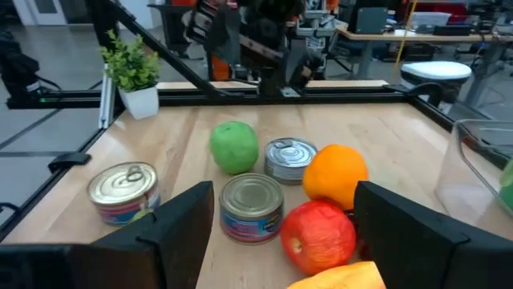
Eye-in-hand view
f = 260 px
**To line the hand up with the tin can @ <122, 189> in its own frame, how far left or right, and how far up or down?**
left: 18.3 centimeters and down: 10.9 centimeters

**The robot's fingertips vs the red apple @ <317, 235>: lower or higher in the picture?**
higher

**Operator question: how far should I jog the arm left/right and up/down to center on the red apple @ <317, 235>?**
right: 4.4 centimeters and down: 10.6 centimeters

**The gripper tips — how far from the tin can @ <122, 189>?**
28.7 centimeters

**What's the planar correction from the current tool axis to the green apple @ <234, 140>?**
left: 4.6 centimeters and down: 7.0 centimeters

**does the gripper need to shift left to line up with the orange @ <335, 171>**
no

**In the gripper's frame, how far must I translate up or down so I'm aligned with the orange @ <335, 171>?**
down: 6.3 centimeters

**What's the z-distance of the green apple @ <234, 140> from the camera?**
38.5 centimeters

